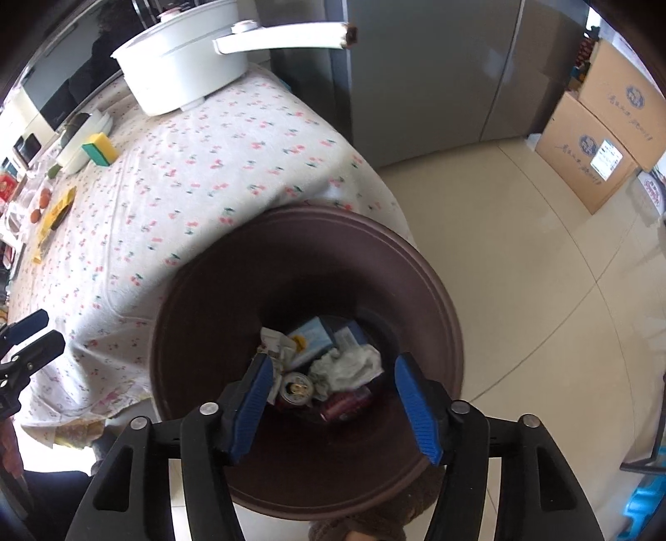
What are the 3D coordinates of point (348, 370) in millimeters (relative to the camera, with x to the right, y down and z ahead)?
(20, 115, 372)

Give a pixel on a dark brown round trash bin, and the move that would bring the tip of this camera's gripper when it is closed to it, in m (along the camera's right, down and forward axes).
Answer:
(433, 292), offset (0.073, -0.037, 0.054)

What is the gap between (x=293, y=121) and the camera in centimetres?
22.8

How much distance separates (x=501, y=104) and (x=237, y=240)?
2.378 ft

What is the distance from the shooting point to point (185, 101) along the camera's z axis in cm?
27.0

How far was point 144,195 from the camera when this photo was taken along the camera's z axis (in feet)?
0.684

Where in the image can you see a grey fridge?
[437, 74]

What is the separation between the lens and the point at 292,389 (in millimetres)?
339

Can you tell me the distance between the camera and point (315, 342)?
0.367 m

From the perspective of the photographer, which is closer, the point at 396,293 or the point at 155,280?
the point at 155,280

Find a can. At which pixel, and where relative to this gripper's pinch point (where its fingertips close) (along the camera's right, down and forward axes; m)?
(296, 390), offset (-0.055, 0.099, 0.209)

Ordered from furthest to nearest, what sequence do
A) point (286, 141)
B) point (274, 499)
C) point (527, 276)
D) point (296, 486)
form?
point (527, 276) > point (286, 141) > point (296, 486) > point (274, 499)

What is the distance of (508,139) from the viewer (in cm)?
61.5

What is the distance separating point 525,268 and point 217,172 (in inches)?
24.35

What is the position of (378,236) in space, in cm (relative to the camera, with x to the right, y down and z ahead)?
(3.6, -4.6, 20.3)

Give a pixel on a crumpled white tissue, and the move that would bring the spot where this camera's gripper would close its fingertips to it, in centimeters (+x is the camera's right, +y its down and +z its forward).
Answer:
(349,366), offset (2.2, 7.3, 24.4)

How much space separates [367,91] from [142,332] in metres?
0.476

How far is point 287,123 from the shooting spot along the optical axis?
0.745ft

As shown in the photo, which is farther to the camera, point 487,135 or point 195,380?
point 487,135

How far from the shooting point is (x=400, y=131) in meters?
0.437

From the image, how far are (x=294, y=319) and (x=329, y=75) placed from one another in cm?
44.4
